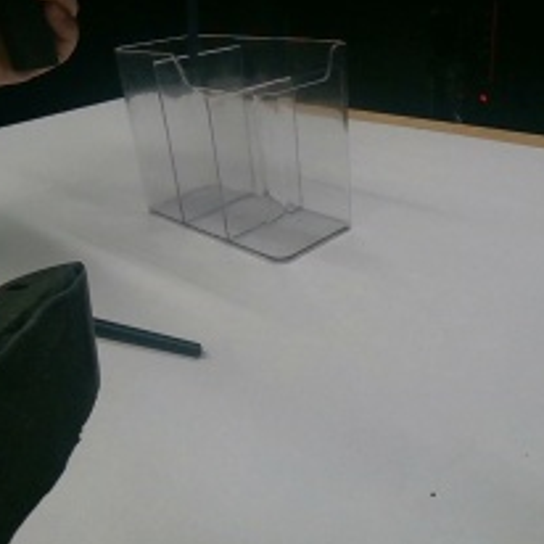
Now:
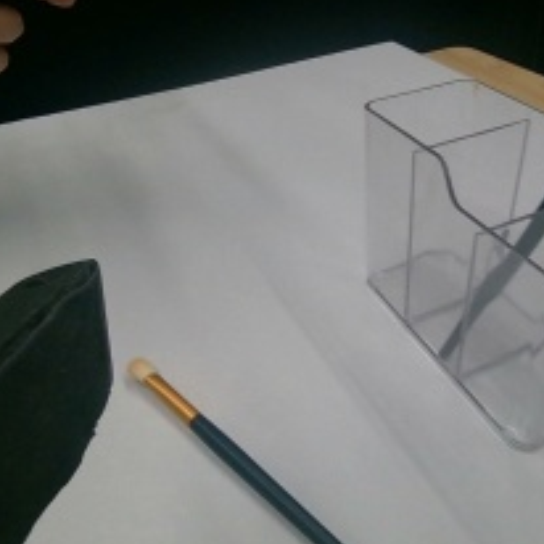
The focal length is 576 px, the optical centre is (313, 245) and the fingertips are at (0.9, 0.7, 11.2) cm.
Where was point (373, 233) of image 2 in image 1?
[149, 188]
